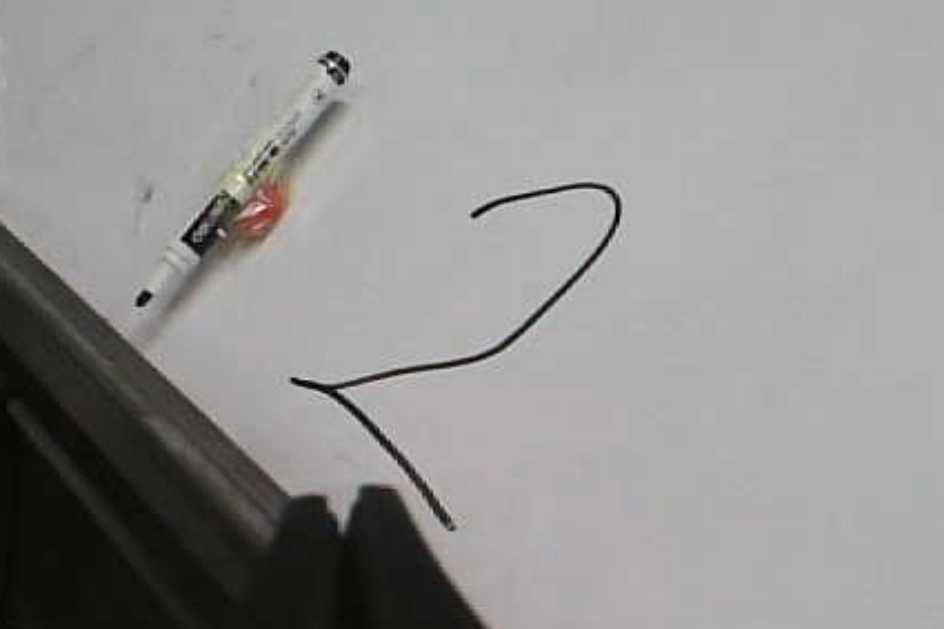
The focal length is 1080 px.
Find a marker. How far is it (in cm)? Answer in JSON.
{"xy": [312, 98], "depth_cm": 46.0}
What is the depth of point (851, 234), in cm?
33.4
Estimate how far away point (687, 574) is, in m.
0.299
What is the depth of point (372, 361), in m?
0.391
